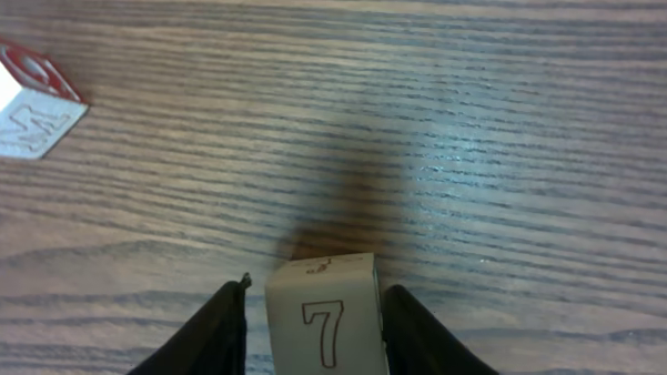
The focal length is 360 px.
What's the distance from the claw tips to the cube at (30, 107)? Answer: 117 millimeters
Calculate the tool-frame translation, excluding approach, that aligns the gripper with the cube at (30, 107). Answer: left: 100 millimeters / up: 42 millimeters
